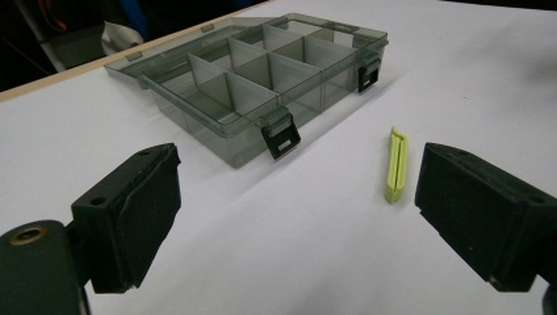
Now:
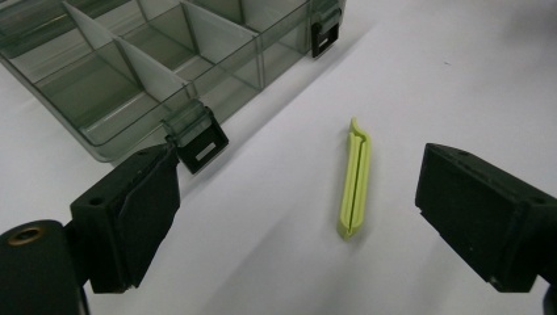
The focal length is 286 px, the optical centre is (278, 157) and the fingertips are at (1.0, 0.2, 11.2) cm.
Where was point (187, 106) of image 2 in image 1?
[276, 110]
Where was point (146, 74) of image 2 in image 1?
[242, 95]
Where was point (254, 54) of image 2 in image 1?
[319, 82]
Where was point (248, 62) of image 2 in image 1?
[315, 87]
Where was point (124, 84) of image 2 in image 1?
[219, 107]
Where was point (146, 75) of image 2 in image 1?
[241, 96]
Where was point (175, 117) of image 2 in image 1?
[269, 115]
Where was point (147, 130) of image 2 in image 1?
[247, 124]
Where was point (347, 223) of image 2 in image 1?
[393, 185]
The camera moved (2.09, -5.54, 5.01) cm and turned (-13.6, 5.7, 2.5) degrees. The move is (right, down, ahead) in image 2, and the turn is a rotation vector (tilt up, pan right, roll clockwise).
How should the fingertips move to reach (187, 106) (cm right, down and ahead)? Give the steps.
Match in image 1: (276, 110)
Lens distortion: small
With the camera's turn undone = (276, 110) rotated by (13.6, -5.7, -2.5) degrees = (242, 36)
Shift in y = 36 - 106 = -70 px
Pixels from centre = 36 - 157 = -121 px
Depth = (focal length · move down - pixels from centre · move ahead) / shift = (286 · (-5.54) - (-121) · 5.01) / (-70) = (-1584.44 - (-606.21)) / (-70) = -978.23 / (-70) = 14.0 cm
Right of the camera = (x - centre x) · depth / focal length = (187 - 278) · 14.0 / 286 = -4.5 cm
Down from the camera = (y - centre y) · depth / focal length = (106 - 157) · 14.0 / 286 = -2.5 cm
From the fingertips = (right, down, depth) - fingertips = (-4.5, -2.5, 14.0) - (1.0, 0.2, 11.2) = (-5.5, -2.7, 2.8) cm
Between the fingers? no
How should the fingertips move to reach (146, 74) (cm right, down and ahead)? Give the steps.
Match in image 1: (242, 95)
Lens distortion: small
With the camera's turn undone = (242, 95) rotated by (13.6, -5.7, -2.5) degrees = (204, 19)
Shift in x = 204 - 146 = 58 px
Pixels from centre = 204 - 278 = -74 px
Depth = (focal length · move right - pixels from centre · move ahead) / shift = (286 · 2.09 - (-74) · 5.01) / 58 = (597.74 - (-370.74)) / 58 = 968.48 / 58 = 16.7 cm
Right of the camera = (x - centre x) · depth / focal length = (146 - 278) · 16.7 / 286 = -7.7 cm
Down from the camera = (y - centre y) · depth / focal length = (74 - 157) · 16.7 / 286 = -4.8 cm
From the fingertips = (right, down, depth) - fingertips = (-7.7, -4.8, 16.7) - (1.0, 0.2, 11.2) = (-8.7, -5.0, 5.5) cm
Between the fingers? no
